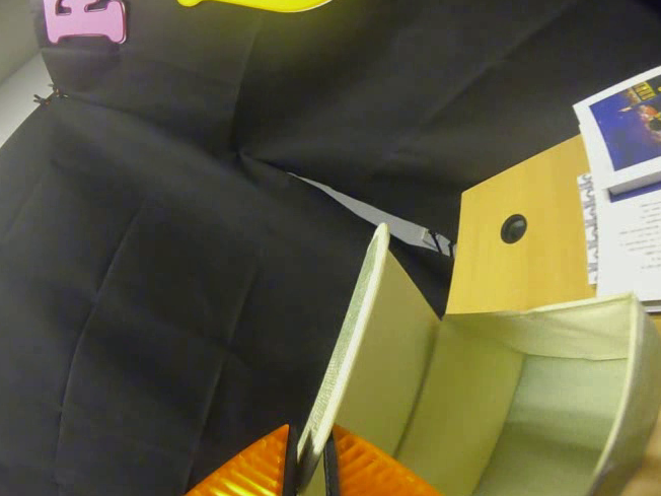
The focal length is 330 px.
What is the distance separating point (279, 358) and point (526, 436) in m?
0.582

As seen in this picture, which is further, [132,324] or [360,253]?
[360,253]

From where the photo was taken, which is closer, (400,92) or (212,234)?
(400,92)

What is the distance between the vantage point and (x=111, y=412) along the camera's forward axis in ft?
1.720

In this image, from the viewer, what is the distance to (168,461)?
527mm

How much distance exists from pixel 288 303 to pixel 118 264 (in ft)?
1.413

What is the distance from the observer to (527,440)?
0.872ft

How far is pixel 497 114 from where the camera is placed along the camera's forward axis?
0.513 meters

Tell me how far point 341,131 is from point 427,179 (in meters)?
0.240

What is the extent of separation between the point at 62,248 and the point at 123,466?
61.4 cm

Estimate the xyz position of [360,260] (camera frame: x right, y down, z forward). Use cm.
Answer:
(8.0, 3.6, 88.2)

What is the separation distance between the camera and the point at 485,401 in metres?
0.278

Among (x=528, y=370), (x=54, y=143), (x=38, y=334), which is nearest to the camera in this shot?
(x=528, y=370)

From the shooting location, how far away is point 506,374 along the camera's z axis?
304 mm

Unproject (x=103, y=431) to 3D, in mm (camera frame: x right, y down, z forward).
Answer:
(-503, 443, 497)

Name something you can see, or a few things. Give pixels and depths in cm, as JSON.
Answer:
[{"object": "wooden desk", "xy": [524, 272], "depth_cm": 44.2}, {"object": "black cloth wall", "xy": [139, 302], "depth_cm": 65.6}]

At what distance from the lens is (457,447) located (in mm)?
249

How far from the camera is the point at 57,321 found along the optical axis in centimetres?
55.5
